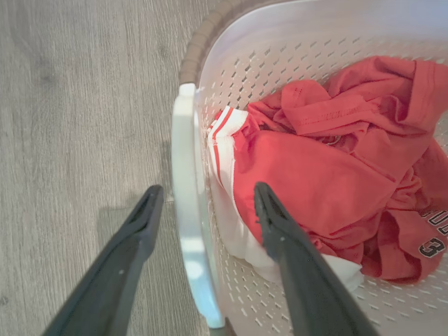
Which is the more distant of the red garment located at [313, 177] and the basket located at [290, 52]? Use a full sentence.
Between the basket located at [290, 52] and the red garment located at [313, 177], the one that lies farther from the camera is the red garment.
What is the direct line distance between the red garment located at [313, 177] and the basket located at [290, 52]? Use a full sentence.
Measured in 3D, the distance from the red garment located at [313, 177] to the basket located at [290, 52] is 11 cm.
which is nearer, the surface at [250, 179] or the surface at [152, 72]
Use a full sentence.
The surface at [250, 179] and the surface at [152, 72] differ in depth, and the closer of them is the surface at [250, 179].
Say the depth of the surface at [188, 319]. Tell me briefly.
The surface at [188, 319] is at a depth of 26 cm.
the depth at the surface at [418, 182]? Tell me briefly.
The depth of the surface at [418, 182] is 24 cm.
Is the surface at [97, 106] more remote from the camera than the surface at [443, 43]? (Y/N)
Y
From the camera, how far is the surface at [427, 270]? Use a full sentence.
The z-distance from the camera to the surface at [427, 270] is 20 cm.
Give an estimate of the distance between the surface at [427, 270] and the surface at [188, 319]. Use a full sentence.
Between the surface at [427, 270] and the surface at [188, 319], the distance is 24 cm.
